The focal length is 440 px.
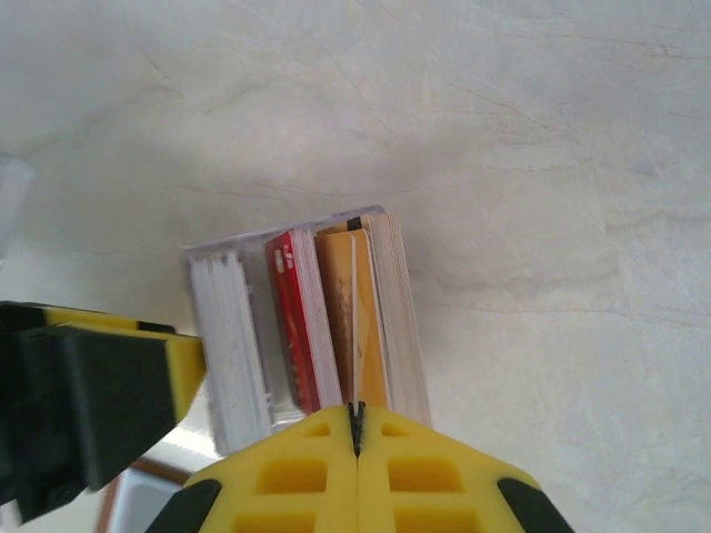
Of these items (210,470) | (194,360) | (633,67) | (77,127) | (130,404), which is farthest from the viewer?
(77,127)

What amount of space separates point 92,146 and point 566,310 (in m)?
0.285

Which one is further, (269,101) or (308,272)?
(269,101)

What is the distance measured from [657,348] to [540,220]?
3.52 inches

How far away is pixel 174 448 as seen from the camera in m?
0.259

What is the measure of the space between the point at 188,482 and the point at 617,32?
0.891 feet

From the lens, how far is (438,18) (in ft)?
0.759

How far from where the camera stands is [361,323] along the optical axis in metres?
0.168

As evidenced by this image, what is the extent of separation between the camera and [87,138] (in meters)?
0.258

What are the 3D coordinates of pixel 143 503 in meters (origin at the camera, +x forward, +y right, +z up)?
(0.251, -0.120, -0.137)

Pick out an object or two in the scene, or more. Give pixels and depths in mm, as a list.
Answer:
- white cards [227,333]: 193 mm
- orange card [348,323]: 174 mm
- red cards [296,323]: 186 mm

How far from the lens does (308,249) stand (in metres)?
0.178

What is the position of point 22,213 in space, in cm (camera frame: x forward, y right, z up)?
(26.5, -20.1, 3.3)

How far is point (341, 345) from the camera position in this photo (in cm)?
17.9

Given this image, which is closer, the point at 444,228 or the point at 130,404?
the point at 130,404

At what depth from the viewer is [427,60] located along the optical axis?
0.233m

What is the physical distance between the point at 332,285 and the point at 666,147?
0.187 m

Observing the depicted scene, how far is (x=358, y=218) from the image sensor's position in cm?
16.9
